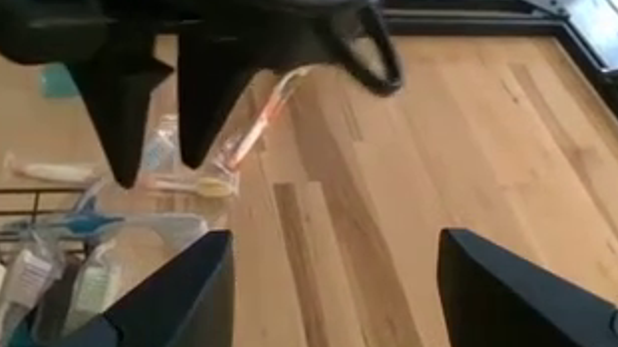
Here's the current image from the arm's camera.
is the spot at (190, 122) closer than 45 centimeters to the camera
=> Yes
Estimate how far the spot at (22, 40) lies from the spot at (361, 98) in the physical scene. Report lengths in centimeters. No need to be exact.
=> 51 centimeters
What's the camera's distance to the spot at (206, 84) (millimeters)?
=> 309 millimeters
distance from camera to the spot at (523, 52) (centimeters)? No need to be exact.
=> 79 centimeters
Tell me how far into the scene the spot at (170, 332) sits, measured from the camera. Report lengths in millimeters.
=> 69 millimeters
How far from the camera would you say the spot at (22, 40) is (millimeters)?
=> 196 millimeters
